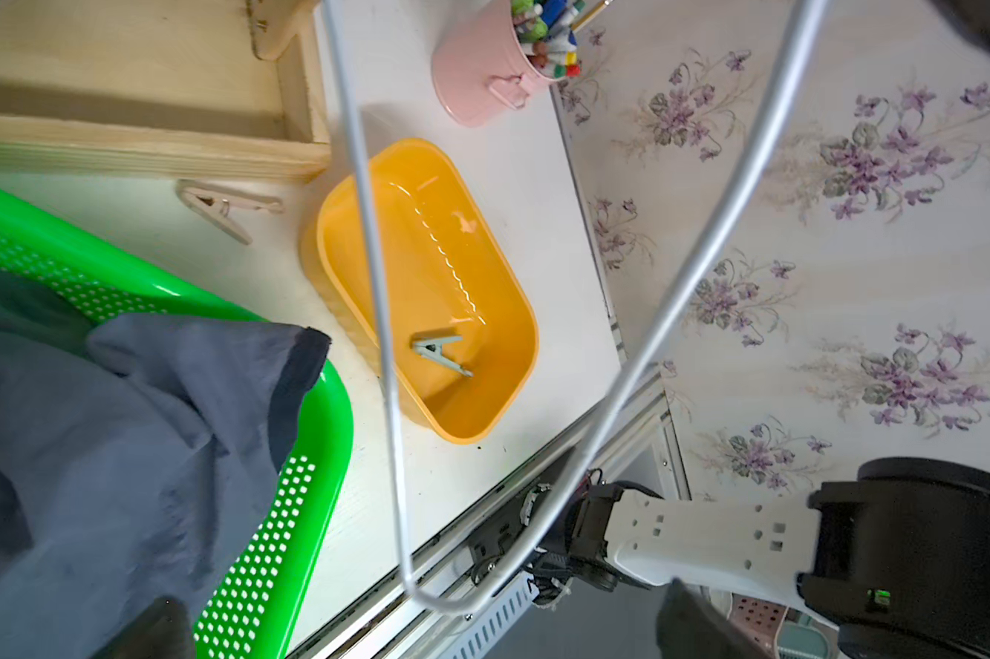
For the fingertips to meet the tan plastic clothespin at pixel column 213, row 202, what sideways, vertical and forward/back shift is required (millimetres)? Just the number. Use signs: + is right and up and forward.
(-165, +2, +322)

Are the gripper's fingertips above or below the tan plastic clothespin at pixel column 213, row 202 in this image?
below

